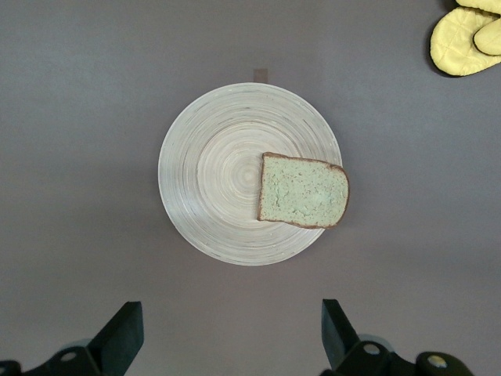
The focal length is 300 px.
> Hey, the gripper's getting a bit close to the plate at pixel x=210, y=181 — which way should it scoot sideways to line up?
Left
> If the gripper wants to steer clear of the bread, which way should it move laterally?
Left
> Is 200 millimetres of forward travel enough to carry the fingertips beyond the point where they line up with the bread? (Y/N)
N
> Would the gripper's fingertips be past the plate at pixel x=210, y=181 after a 190 millimetres push forward? (Y/N)
N
